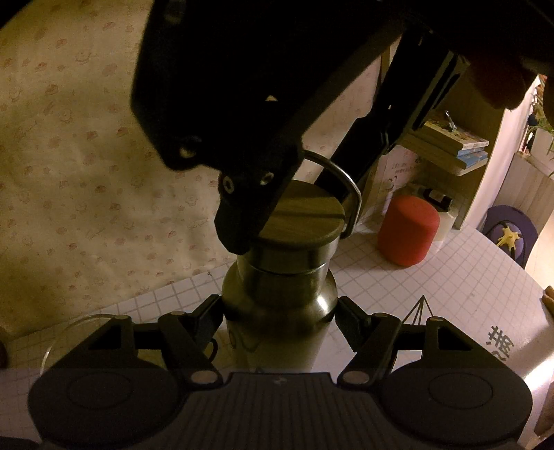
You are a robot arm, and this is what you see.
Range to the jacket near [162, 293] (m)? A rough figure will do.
can't see any jacket
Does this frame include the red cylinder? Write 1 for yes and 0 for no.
1
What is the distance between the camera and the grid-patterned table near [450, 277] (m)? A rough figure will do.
0.27
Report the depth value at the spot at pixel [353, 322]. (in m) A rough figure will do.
0.10
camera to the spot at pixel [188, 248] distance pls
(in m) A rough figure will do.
0.23
